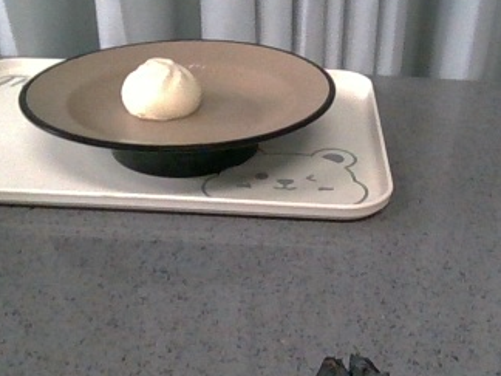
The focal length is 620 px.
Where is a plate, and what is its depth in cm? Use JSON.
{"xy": [262, 92], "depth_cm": 50.7}
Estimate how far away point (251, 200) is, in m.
0.39
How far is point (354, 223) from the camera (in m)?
0.40
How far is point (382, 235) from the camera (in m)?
0.38
